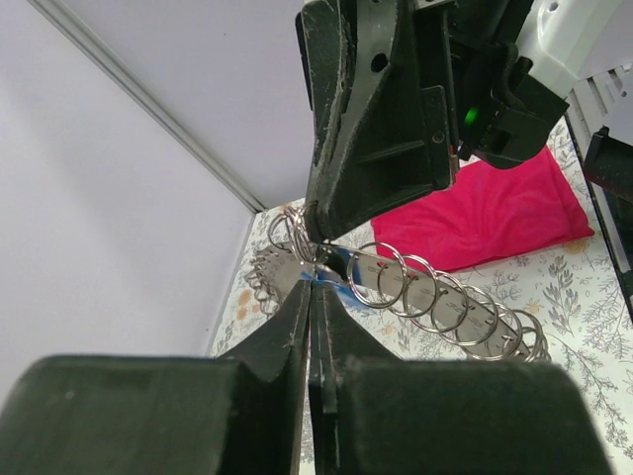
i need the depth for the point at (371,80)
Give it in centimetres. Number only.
15.8
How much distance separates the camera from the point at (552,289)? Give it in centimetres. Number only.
48.8
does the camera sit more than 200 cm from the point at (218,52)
no
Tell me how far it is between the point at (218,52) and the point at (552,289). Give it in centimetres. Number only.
69.2
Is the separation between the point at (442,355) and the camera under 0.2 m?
no
